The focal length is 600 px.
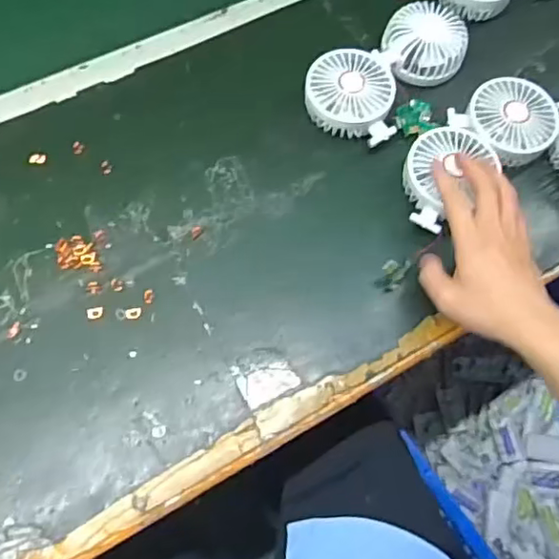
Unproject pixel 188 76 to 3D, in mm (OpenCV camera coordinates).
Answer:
(-96, -214, 609)

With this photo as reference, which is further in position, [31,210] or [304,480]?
[304,480]

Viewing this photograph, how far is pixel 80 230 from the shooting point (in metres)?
0.56

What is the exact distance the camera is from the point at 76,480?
0.49 m

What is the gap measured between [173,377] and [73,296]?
0.380 feet

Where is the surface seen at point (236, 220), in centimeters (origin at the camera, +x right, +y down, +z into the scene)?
(-4.2, -5.7, 56.2)

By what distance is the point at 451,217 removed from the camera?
487mm

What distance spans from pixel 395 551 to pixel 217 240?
12.82 inches

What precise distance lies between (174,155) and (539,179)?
37.1 centimetres

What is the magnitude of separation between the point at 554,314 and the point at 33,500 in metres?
0.43

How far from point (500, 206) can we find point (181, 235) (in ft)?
0.93

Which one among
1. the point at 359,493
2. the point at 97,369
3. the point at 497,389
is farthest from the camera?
the point at 497,389

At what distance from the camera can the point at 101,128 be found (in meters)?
0.59

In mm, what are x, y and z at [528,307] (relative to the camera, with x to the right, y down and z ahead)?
(193, 20, 463)

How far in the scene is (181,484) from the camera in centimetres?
49.2

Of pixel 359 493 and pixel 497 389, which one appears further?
pixel 497 389

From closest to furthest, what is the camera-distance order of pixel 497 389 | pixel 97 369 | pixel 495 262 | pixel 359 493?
pixel 495 262, pixel 97 369, pixel 359 493, pixel 497 389

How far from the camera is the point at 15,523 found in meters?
0.48

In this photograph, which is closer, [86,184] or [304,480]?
[86,184]

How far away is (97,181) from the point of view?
0.57 meters

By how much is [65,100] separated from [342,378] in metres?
0.39

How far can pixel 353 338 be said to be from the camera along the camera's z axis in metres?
0.53

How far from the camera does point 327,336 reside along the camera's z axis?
53.3 centimetres
